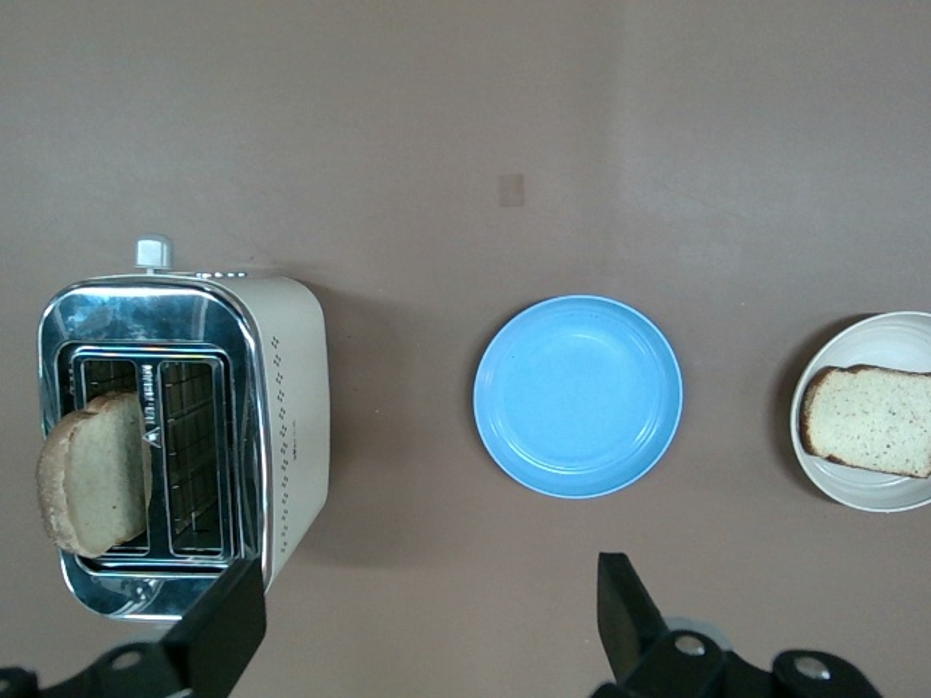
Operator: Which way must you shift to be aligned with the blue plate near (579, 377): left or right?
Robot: I'd say right.
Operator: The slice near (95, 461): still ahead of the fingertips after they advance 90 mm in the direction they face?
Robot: Yes
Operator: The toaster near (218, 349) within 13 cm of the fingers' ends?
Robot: No
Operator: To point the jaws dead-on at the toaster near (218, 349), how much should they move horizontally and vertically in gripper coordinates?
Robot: It's 0.155 m left and 0.048 m up in the gripper's frame.
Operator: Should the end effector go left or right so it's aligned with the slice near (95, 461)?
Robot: Confirmed: left.
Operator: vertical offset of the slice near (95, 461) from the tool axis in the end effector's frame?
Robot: In the end effector's frame, the vertical correction needed to align with the slice near (95, 461) is 0.025 m down.
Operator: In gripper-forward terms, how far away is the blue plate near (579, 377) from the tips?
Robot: 0.385 m more.
